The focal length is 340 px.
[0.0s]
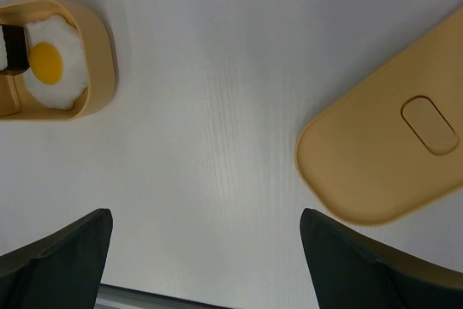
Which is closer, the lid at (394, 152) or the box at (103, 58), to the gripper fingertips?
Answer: lid
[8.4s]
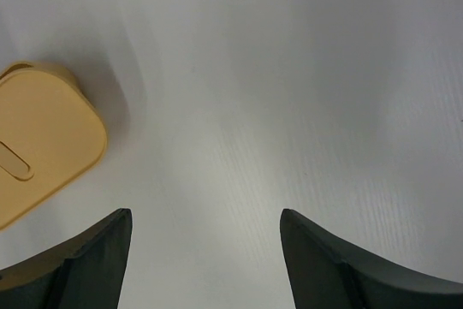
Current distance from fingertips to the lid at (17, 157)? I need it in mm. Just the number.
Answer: 225
